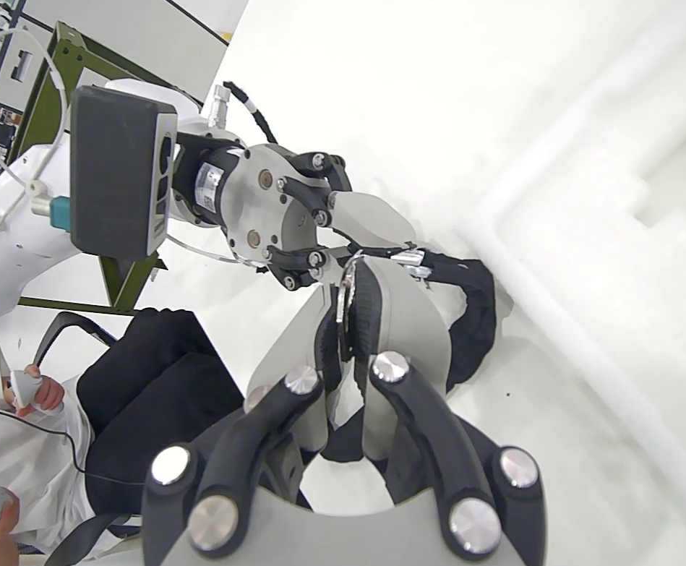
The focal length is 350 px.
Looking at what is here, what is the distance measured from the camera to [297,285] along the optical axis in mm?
229

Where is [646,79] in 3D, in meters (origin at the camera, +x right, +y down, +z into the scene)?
(0.155, -0.105, 0.161)

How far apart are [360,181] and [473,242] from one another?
0.151 meters

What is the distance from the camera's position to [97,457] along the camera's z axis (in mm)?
682

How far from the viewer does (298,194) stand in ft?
0.662

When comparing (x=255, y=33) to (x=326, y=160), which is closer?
(x=326, y=160)

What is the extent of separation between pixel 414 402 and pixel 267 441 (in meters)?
0.033

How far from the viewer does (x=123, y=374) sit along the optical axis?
730mm

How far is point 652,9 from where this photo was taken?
0.192m

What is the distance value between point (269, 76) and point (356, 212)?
358mm

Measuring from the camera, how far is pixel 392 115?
0.316 m

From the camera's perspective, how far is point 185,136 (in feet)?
0.739

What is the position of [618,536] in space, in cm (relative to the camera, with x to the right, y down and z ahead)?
(15.4, 14.3, 17.2)

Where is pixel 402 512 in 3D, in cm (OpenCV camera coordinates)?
(1.0, 4.2, 6.0)

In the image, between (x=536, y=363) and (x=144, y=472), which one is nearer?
(x=536, y=363)

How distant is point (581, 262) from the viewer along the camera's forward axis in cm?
17.6

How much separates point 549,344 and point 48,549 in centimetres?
98.3

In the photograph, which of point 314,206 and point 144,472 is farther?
point 144,472

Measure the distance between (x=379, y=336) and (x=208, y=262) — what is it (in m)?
0.443

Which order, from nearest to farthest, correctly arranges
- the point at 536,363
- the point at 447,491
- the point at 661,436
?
the point at 447,491 < the point at 661,436 < the point at 536,363

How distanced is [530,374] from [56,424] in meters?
0.897

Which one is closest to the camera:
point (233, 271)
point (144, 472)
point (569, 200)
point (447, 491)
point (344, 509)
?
point (447, 491)

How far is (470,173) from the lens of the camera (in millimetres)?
260
